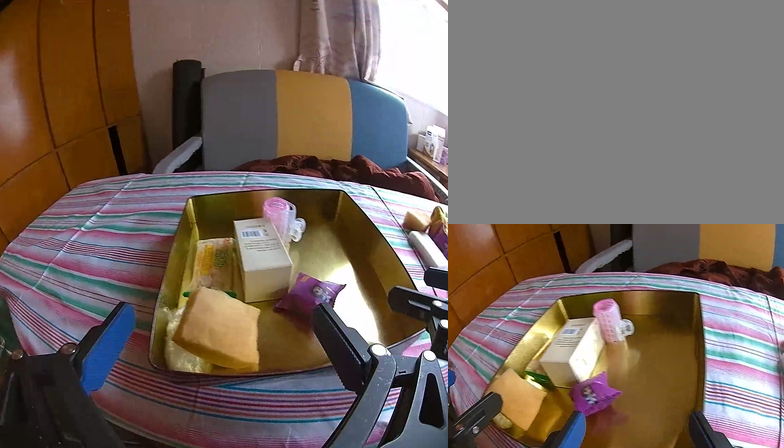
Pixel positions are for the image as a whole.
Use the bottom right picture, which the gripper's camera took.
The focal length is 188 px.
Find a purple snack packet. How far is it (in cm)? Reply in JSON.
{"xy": [593, 393], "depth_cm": 20.0}
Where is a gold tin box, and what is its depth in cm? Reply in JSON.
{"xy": [671, 369], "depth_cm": 25.5}
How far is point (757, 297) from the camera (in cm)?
35.8
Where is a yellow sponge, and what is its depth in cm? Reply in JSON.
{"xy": [519, 396], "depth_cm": 19.8}
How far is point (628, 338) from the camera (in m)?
0.310
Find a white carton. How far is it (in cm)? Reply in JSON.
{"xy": [574, 354], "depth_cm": 22.2}
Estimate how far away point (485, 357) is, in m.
0.358
